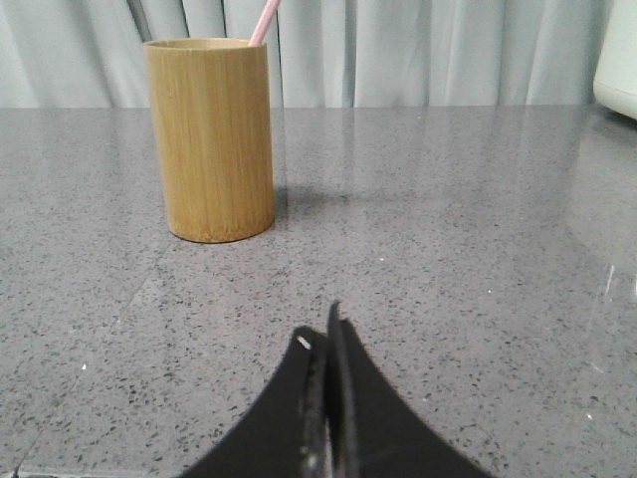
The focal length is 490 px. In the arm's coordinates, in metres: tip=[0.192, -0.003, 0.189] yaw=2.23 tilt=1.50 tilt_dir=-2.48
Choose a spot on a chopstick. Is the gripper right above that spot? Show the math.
Chopstick: at (264, 21)
Where the gripper would land: below the picture
Gap right in the picture ≈ -0.032 m
Gap up in the picture ≈ 0.244 m
Picture right, in the arm's axes = (cos(yaw), sin(yaw)) = (cos(2.23), sin(2.23)) = (-0.612, 0.790)
Picture up, in the arm's axes = (-sin(yaw), cos(yaw)) = (-0.790, -0.612)
Move = gap right × picture right + gap up × picture up = -0.032 × (-0.612, 0.790) + 0.244 × (-0.790, -0.612) = (-0.173, -0.175) m
New position = tip + move = (0.192, -0.003) + (-0.173, -0.175) = (0.019, -0.178) m
Distance to move = √((-0.173)² + (-0.175)²) = 0.246 m
Lined up (within 0.02 m)? 0.246 ≥ 0.02, so no
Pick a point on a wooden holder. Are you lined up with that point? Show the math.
Wooden holder: at (210, 137)
Where the gripper would land: below the picture
Gap right in the picture ≈ -0.071 m
Gap up in the picture ≈ 0.217 m
Picture right, in the arm's axes = (cos(yaw), sin(yaw)) = (cos(2.23), sin(2.23)) = (-0.612, 0.790)
Picture up, in the arm's axes = (-sin(yaw), cos(yaw)) = (-0.790, -0.612)
Move = gap right × picture right + gap up × picture up = -0.071 × (-0.612, 0.790) + 0.217 × (-0.790, -0.612) = (-0.128, -0.189) m
New position = tip + move = (0.192, -0.003) + (-0.128, -0.189) = (0.064, -0.192) m
Distance to move = √((-0.128)² + (-0.189)²) = 0.228 m
Lined up (within 0.02 m)? 0.228 ≥ 0.02, so no
